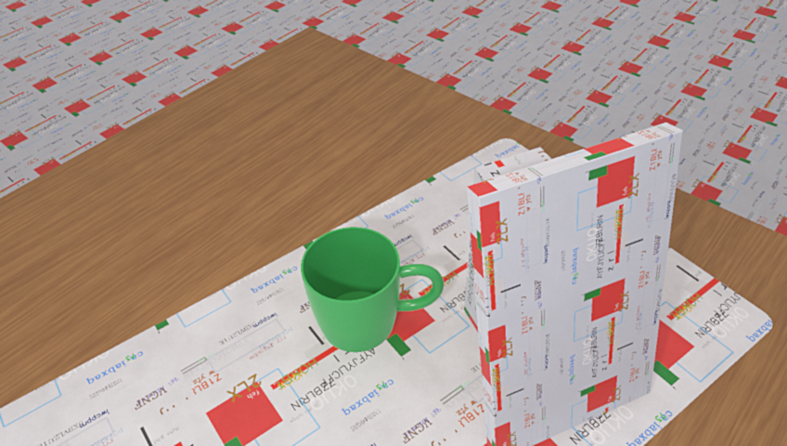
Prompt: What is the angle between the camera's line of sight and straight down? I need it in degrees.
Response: 44 degrees

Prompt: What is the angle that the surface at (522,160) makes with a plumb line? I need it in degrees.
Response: 90 degrees

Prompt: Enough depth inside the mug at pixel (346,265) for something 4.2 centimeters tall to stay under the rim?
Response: yep

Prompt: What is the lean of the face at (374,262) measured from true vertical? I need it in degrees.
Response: 5 degrees

